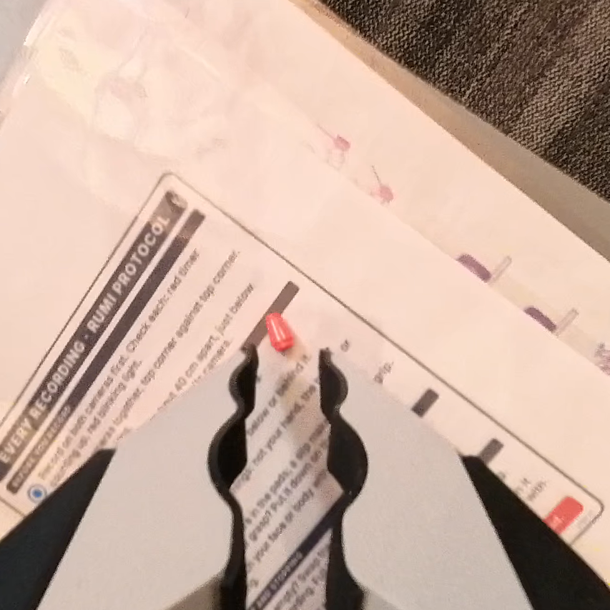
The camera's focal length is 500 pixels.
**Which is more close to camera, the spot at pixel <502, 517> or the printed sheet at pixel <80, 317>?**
The spot at pixel <502, 517>

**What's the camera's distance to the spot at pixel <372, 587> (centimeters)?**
6.4 cm

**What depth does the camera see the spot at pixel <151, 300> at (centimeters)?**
16.9 cm

